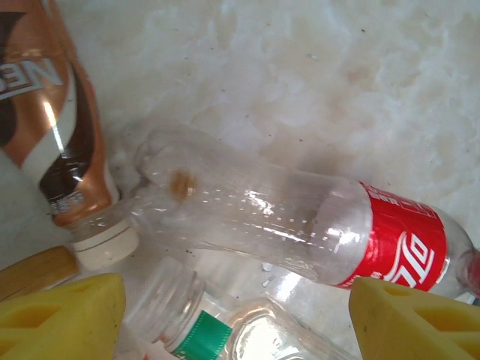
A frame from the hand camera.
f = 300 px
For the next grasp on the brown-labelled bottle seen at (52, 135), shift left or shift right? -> Left
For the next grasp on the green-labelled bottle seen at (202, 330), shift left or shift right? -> Left
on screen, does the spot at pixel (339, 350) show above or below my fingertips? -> Below
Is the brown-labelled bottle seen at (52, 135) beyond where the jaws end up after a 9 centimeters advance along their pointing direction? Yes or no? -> No
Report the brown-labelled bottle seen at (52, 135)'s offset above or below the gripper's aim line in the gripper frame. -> 0.032 meters up
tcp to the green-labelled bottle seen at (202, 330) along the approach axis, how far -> 0.026 meters
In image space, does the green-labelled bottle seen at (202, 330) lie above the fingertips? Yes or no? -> No
